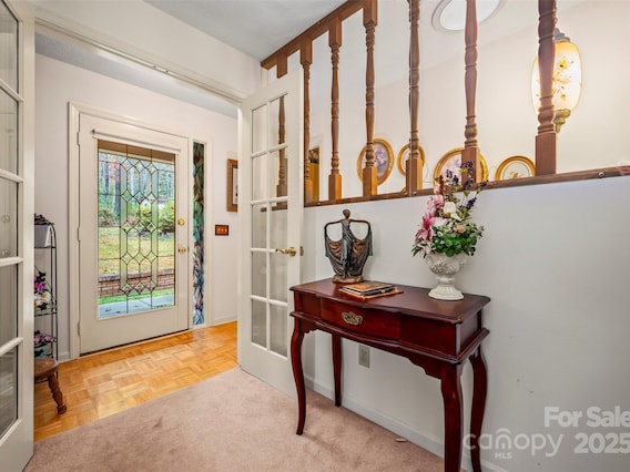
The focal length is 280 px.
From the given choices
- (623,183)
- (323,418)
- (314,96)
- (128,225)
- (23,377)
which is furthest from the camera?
(314,96)

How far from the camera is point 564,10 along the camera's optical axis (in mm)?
2169

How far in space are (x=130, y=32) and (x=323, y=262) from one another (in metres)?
1.91

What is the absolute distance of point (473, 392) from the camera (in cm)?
127

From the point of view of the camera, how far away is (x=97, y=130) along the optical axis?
2467 millimetres

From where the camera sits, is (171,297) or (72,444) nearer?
(72,444)

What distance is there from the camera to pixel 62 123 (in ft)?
7.61

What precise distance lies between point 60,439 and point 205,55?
2.58 metres

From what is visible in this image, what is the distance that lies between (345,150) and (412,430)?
275cm

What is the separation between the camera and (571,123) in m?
2.16

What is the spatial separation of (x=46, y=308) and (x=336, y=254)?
238 cm

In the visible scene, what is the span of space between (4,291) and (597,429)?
238 cm

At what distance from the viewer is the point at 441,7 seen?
197 centimetres

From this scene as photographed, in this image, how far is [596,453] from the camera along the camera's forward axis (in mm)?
1051

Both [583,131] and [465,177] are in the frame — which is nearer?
[465,177]

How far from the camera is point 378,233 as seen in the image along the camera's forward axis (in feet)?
5.22

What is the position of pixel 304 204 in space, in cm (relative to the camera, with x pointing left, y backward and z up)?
(8, -198, 22)

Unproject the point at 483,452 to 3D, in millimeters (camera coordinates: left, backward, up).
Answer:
(-728, -1262, -942)

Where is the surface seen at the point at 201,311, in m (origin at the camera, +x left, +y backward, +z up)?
(1.35, -3.30, -0.90)

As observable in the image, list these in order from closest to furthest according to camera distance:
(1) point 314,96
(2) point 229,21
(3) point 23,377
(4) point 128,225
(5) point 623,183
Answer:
1. (5) point 623,183
2. (3) point 23,377
3. (2) point 229,21
4. (4) point 128,225
5. (1) point 314,96

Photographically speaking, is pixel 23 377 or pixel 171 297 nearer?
pixel 23 377

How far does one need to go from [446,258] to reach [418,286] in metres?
0.33

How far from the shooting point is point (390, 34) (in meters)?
2.23
